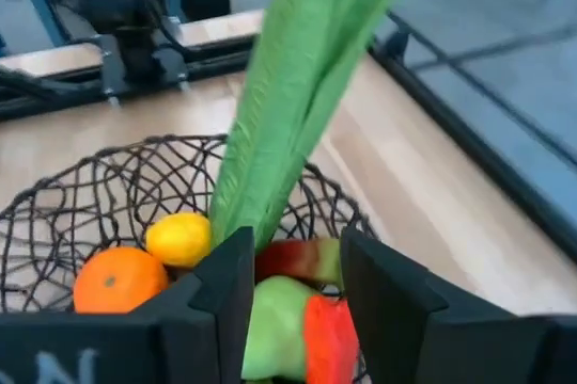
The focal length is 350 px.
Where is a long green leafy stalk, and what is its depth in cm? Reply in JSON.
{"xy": [317, 31], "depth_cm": 21.9}
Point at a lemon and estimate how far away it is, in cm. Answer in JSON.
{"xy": [180, 235], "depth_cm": 30.9}
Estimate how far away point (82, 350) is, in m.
0.036
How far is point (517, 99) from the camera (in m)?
1.745
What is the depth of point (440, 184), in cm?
40.5
